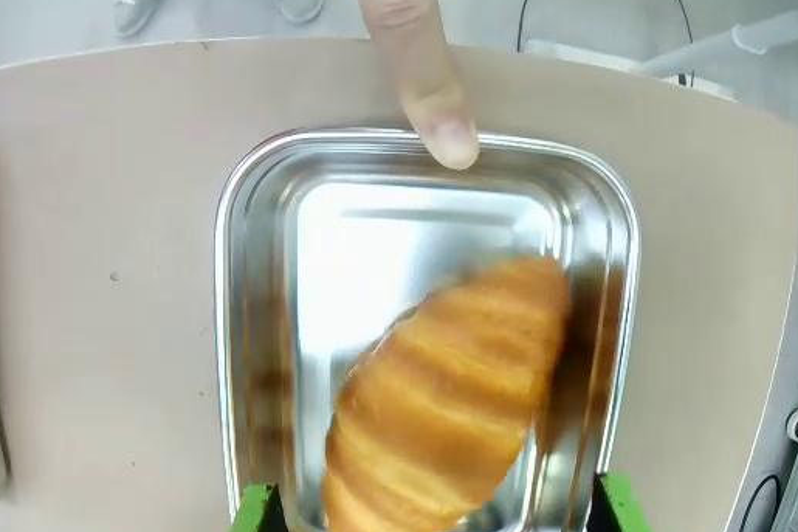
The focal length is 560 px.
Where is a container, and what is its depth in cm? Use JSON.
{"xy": [343, 222], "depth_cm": 20.9}
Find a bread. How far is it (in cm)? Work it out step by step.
Position in the image: (440, 404)
Endpoints: (358, 359), (518, 454)
Size in pixels = sqrt((518 - 358)^2 + (454 - 359)^2) = 186 px
Real size ≈ 6.1 cm
Depth = focal length * real size / size in pixels = 560 * 6.1 / 186 = 18.4 cm
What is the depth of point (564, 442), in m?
0.20
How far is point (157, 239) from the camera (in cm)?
20.7
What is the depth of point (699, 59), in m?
0.74
